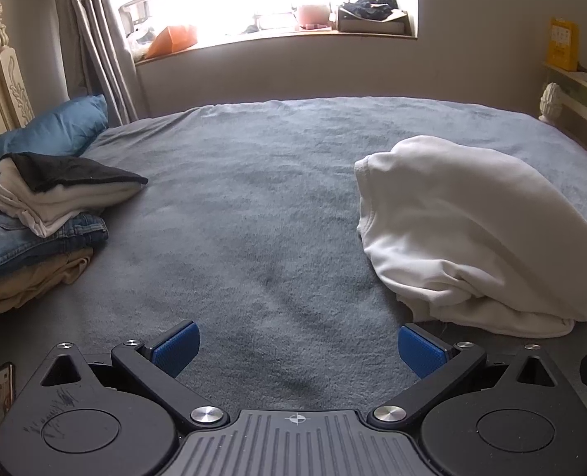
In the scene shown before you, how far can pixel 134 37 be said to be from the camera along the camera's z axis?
1.231m

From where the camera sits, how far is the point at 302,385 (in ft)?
0.756

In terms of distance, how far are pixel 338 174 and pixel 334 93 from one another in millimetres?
1028

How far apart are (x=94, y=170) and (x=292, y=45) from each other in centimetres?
112.0

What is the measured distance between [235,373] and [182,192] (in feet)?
1.038

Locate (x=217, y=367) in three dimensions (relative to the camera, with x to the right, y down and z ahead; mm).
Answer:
(-68, 114, 250)

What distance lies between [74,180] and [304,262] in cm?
35.1

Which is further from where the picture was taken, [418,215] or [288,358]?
[418,215]

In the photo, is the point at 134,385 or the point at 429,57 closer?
the point at 134,385

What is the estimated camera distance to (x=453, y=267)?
24.5 centimetres

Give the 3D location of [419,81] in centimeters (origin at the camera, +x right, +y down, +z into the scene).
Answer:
(57.9, -73.6, 121.2)

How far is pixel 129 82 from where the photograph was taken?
1.206 metres

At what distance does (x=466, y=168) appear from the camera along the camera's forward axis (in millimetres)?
271

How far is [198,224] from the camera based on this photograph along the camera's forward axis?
0.400 m

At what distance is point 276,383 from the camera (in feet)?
0.766

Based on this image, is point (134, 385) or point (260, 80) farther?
point (260, 80)

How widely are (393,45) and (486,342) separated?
1.342 meters

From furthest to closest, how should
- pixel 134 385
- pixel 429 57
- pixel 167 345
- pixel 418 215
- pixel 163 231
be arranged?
1. pixel 429 57
2. pixel 163 231
3. pixel 418 215
4. pixel 167 345
5. pixel 134 385

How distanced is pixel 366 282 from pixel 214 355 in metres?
0.168

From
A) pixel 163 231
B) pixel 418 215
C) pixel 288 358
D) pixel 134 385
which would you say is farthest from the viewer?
pixel 163 231

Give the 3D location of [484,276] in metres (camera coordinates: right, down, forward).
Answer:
(0.177, 0.034, 0.244)

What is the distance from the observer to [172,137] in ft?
2.147

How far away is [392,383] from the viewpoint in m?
0.224
